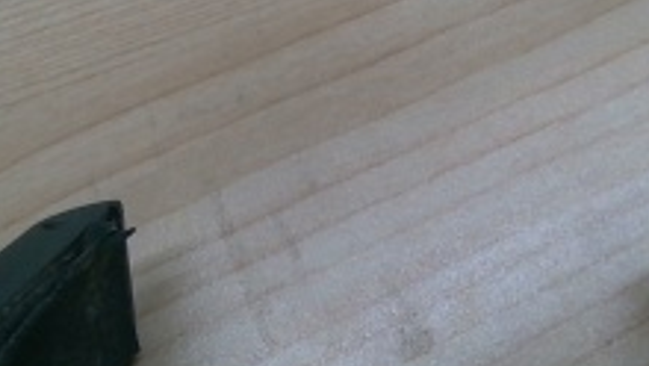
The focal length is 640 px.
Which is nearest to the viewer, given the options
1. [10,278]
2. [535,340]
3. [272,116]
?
[10,278]

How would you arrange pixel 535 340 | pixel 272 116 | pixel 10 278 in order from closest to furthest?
pixel 10 278 → pixel 535 340 → pixel 272 116

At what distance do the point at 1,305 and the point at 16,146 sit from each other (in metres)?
0.063

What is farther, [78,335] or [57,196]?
[57,196]

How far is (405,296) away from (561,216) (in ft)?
0.098

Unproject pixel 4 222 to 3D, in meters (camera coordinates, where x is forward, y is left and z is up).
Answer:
(0.112, 0.055, -0.007)

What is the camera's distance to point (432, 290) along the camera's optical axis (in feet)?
0.335

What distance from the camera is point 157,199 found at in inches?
4.40

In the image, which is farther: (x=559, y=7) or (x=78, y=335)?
(x=559, y=7)

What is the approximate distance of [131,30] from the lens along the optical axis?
0.128m

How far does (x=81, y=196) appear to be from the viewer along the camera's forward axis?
11.3cm

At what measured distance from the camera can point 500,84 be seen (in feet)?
0.388

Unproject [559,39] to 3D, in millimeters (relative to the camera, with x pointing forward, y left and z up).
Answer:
(122, -45, 27)

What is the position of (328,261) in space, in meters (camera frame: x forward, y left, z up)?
(0.105, -0.001, -0.013)

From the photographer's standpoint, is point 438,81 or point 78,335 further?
point 438,81

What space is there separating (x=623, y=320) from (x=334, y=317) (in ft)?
0.148

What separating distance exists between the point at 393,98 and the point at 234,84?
30mm

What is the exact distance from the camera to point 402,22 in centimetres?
12.6

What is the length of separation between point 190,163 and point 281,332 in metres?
0.035

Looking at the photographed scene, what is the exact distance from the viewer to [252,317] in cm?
10.2

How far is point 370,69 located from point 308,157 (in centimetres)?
2.2

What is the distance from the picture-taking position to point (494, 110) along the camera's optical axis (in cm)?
11.6

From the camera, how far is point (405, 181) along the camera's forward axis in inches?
4.36
